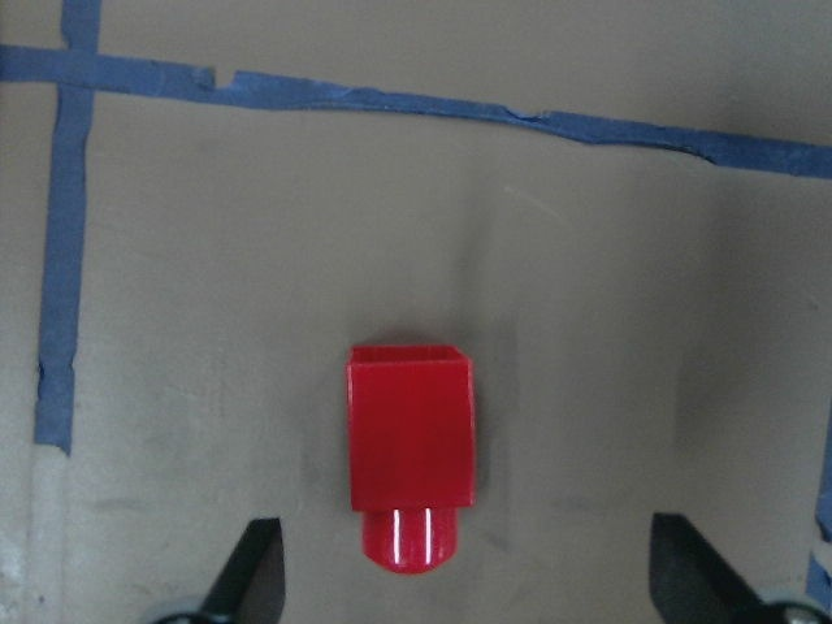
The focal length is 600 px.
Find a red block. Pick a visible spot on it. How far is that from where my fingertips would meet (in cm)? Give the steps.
Where the fingertips would meet: pixel (463, 531), depth ≈ 16.0 cm
Red block: pixel (408, 393), depth ≈ 14.5 cm
Ahead = object depth - fingertip depth = 14.5 - 16.0 = -1.5 cm
Right of the fingertips ≈ -1.4 cm
Down from the fingertips ≈ -3.9 cm
Straight-line distance = √(ahead² + right² + down²) = √((-1.5)² + (-1.4)² + (-3.9)²) = 4.4 cm
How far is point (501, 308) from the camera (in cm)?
17.7
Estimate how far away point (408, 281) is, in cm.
17.4
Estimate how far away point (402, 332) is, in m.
0.175
